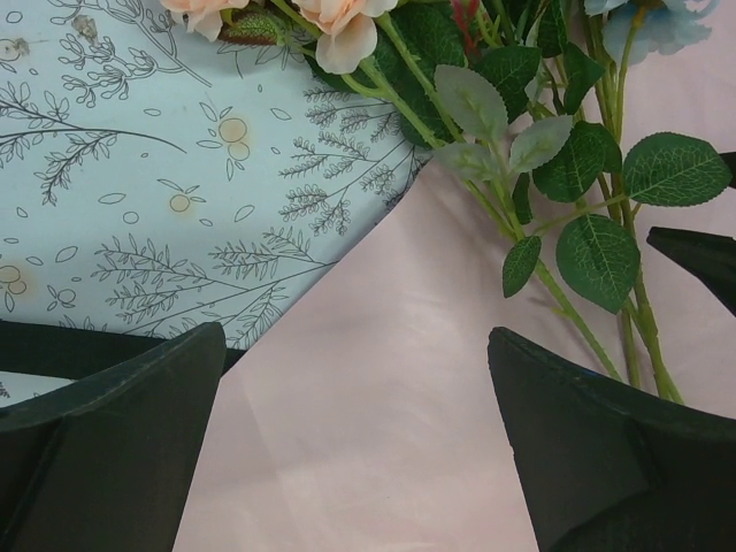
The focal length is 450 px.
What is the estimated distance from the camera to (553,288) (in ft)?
0.818

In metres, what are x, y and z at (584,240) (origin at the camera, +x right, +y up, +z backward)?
(0.098, 0.017, -0.195)

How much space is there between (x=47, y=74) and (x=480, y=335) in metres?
0.245

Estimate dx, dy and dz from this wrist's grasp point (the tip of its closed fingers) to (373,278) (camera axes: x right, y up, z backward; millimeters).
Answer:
(9, 19, -89)

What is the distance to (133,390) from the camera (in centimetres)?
9.1

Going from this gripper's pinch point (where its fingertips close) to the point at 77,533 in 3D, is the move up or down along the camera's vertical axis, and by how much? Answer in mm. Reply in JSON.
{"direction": "down", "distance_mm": 24}

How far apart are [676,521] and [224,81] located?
221mm

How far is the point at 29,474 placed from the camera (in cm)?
6.2

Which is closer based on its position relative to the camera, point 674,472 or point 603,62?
point 674,472

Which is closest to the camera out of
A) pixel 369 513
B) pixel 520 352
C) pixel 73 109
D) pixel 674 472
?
pixel 674 472

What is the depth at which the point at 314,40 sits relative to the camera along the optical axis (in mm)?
217

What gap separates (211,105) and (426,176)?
112 mm

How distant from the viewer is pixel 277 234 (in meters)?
0.223

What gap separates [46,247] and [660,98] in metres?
0.345

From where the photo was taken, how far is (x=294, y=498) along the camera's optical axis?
241mm

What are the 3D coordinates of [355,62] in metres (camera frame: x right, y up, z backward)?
(-0.001, 0.090, -0.185)

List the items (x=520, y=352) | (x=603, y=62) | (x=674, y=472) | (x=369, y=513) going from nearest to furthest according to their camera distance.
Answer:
(x=674, y=472)
(x=520, y=352)
(x=603, y=62)
(x=369, y=513)

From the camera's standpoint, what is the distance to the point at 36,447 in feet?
0.209

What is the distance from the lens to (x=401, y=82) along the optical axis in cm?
21.9

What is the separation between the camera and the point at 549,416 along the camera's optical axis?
0.336ft

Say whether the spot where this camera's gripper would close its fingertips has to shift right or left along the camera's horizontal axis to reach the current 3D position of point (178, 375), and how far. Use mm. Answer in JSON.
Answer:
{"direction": "left", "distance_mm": 44}

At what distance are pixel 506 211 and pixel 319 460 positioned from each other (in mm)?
163

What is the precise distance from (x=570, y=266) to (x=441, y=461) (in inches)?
5.38

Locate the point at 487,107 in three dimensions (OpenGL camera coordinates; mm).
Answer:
(55, 74, -192)

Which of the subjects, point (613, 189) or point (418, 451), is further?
point (418, 451)

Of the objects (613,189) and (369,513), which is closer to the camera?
(613,189)

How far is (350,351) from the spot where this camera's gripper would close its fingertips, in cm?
9.3
